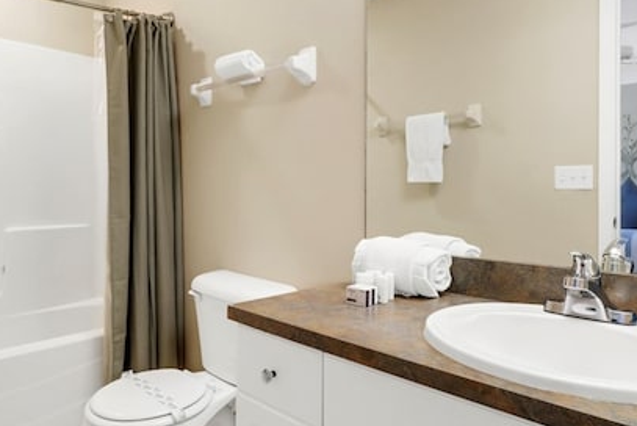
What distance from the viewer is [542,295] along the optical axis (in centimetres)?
122

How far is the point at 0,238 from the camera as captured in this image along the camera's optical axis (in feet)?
7.69

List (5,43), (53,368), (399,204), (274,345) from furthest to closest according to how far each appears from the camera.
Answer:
(5,43)
(53,368)
(399,204)
(274,345)

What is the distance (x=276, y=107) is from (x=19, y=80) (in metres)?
1.59

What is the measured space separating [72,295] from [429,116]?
2.24 metres

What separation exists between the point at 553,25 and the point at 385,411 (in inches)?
38.4

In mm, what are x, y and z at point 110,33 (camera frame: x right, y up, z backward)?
(-907, 776, -1981)

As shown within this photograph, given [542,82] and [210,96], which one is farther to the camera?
[210,96]

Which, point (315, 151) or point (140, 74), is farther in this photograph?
point (140, 74)

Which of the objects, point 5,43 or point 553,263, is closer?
point 553,263

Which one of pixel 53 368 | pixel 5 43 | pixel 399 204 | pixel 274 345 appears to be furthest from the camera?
pixel 5 43

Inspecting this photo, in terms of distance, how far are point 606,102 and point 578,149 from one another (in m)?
0.11

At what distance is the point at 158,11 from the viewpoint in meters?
2.36

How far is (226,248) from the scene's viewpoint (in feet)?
6.75

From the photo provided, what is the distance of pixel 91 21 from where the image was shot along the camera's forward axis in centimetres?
270

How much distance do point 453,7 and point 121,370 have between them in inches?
74.4

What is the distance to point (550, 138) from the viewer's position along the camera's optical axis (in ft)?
3.98

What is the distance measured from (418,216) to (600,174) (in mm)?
457

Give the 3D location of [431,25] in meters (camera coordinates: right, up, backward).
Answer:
(0.32, 0.54, -1.43)

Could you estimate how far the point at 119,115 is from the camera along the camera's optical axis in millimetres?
1986

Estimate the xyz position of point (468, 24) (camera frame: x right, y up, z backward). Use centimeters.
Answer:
(40, 51, -135)

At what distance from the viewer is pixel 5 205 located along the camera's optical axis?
2.37 m

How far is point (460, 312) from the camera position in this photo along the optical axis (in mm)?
1061
